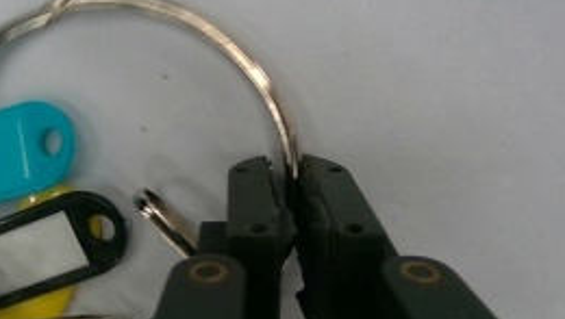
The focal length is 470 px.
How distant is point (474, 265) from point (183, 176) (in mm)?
70

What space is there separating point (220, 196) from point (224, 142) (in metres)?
0.013

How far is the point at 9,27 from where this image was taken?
0.348 ft

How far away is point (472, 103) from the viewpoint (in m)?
0.104

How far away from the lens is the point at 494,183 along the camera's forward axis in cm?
10.7

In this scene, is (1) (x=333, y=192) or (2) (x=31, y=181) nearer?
(1) (x=333, y=192)

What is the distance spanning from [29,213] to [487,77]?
0.354 feet

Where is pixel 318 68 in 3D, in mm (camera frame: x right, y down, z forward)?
(8, -20, 104)

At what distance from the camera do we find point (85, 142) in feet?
0.363

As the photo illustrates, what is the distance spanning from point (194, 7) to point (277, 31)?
19 mm

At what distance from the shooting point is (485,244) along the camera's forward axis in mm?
110

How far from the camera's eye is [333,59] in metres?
0.104

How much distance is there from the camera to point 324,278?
0.245 feet

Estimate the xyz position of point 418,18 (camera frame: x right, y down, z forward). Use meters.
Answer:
(0.028, -0.029, 0.101)

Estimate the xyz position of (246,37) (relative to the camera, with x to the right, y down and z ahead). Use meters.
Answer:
(-0.008, -0.027, 0.104)

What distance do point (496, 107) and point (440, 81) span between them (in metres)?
0.013

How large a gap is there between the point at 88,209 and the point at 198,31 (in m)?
0.049

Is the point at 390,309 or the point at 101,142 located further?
the point at 101,142

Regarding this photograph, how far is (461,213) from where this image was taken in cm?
10.9

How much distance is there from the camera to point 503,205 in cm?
10.8

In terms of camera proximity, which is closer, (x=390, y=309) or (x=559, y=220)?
(x=390, y=309)
